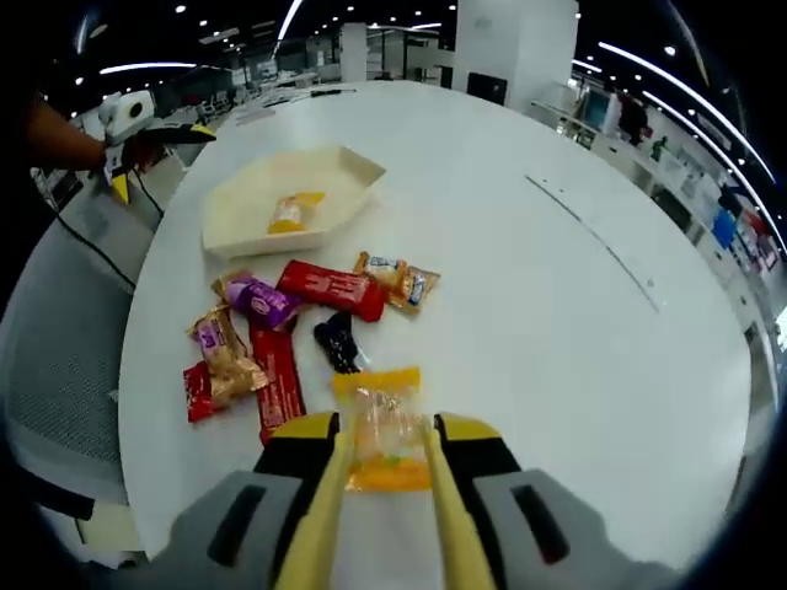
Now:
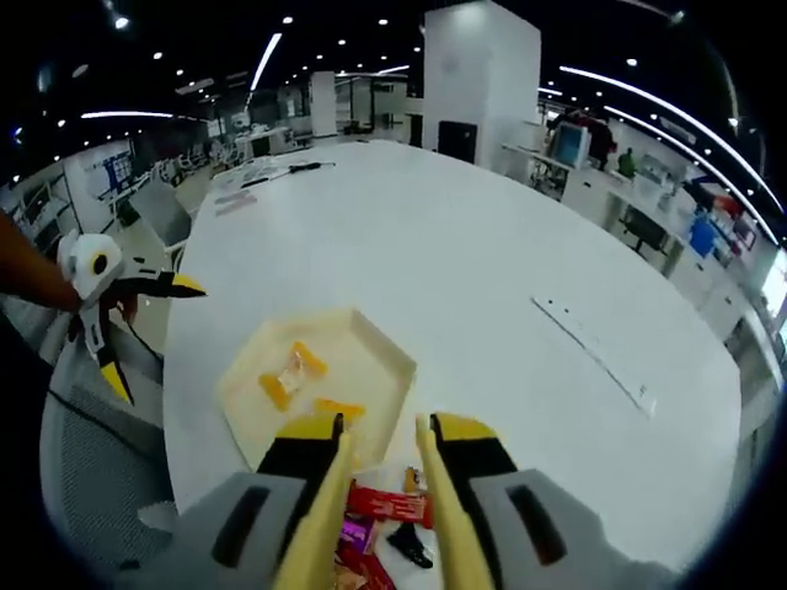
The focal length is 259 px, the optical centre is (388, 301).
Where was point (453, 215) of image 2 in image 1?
[459, 122]
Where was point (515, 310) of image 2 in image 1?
[507, 178]
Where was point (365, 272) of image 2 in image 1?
[364, 142]
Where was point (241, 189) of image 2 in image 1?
[262, 109]
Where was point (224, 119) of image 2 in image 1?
[249, 68]
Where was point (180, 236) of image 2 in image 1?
hidden
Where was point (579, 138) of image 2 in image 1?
[607, 104]
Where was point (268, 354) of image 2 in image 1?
[258, 184]
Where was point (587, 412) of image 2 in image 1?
[585, 269]
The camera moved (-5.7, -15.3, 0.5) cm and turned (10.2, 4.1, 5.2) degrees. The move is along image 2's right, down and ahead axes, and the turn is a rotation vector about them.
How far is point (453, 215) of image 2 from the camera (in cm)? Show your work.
Same point in image 1: (459, 122)
Lens distortion: too large to triangulate
Depth by eye ≈ 60.2 cm
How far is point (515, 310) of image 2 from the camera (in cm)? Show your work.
Same point in image 1: (507, 178)
Lens distortion: too large to triangulate
Depth by eye ≈ 36.5 cm
